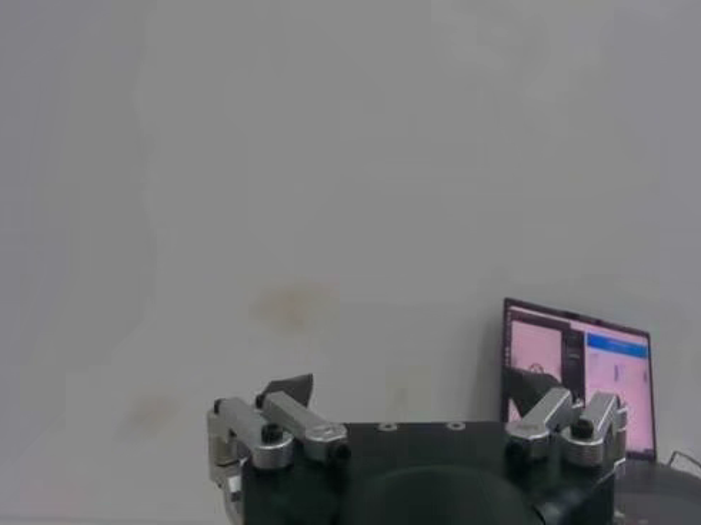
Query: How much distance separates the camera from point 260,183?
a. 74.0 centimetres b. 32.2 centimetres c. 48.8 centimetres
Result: a
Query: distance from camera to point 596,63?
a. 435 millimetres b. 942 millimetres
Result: b
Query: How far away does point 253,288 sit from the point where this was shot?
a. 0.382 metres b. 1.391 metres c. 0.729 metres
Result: c
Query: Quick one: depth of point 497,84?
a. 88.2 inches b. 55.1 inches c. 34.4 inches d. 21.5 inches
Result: c
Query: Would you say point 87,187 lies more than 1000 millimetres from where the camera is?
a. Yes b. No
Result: b
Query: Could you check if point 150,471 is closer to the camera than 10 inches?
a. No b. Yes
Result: a
